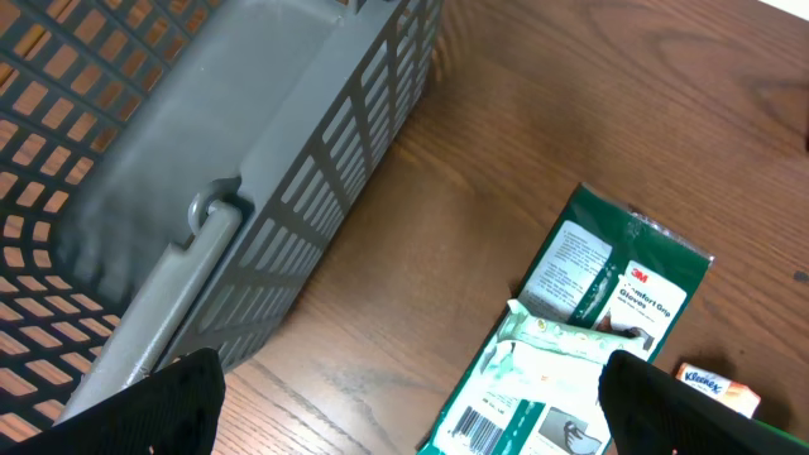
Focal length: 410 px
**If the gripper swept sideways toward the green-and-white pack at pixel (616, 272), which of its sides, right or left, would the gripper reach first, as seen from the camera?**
Left

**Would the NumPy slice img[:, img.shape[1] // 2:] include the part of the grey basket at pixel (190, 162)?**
No

